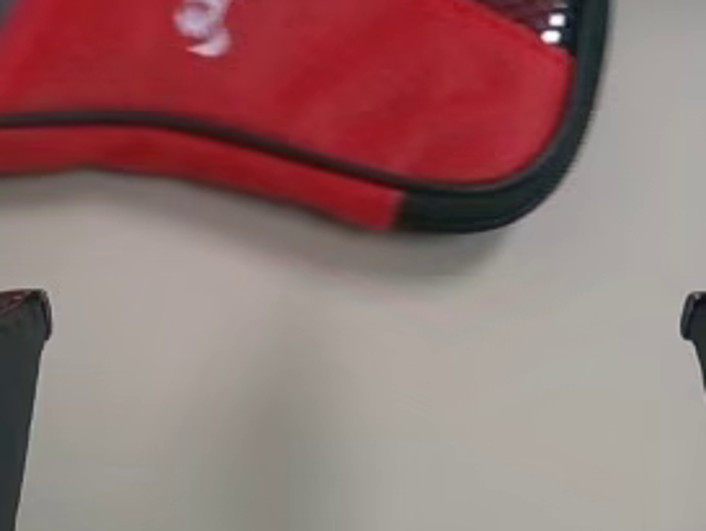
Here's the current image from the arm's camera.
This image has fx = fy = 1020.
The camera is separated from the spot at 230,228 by 21 cm.
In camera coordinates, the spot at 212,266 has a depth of 20 cm.
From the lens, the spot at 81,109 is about 21 cm away.
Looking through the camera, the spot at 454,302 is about 21 cm away.
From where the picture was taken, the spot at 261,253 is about 21 cm away.
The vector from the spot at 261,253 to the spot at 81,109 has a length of 5 cm.
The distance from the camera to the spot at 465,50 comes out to 23 cm.
